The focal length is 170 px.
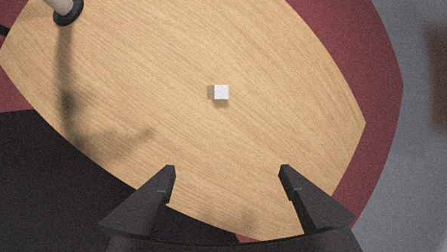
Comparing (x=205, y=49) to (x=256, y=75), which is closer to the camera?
(x=205, y=49)

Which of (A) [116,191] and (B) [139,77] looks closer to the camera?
(B) [139,77]

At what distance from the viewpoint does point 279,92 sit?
0.425 metres

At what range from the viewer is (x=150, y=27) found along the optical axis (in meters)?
0.304

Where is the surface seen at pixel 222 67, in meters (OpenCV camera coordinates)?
(-0.002, -0.132, 0.368)

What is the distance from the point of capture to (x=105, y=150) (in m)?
0.307

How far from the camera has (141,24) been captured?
297mm

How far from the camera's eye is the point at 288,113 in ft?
1.448

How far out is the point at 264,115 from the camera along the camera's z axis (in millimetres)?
418

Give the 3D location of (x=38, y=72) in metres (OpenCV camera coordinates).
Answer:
(-0.450, -0.134, 0.218)

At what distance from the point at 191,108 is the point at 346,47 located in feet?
8.237

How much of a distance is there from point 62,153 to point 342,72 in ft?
8.741

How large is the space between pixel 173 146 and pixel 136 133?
0.281 feet

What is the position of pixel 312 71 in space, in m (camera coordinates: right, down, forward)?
(0.275, -0.168, 0.455)

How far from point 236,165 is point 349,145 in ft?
1.749

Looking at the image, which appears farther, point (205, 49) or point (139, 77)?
point (205, 49)

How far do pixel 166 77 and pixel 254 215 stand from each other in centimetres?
44.7

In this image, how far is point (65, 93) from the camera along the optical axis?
25.8 cm

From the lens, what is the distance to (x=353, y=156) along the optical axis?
2.065 metres

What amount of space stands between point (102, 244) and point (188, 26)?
1.983 feet

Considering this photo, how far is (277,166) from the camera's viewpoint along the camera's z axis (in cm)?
45.3
